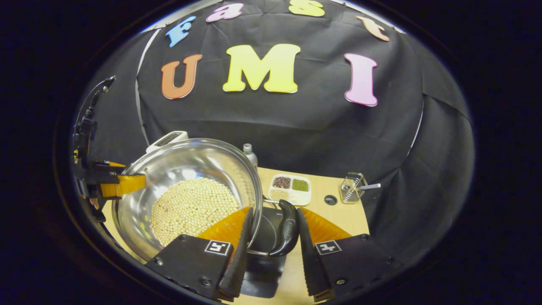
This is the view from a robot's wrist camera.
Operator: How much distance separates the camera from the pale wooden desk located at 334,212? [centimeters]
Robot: Roughly 40.3 centimeters.
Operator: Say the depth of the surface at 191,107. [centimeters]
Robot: Roughly 62.3 centimeters.
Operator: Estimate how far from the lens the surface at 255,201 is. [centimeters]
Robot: Roughly 15.4 centimeters.
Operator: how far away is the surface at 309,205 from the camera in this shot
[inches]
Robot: Roughly 17.1 inches.
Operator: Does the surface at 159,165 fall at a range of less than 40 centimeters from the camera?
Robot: Yes.
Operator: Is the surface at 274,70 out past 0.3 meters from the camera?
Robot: Yes.
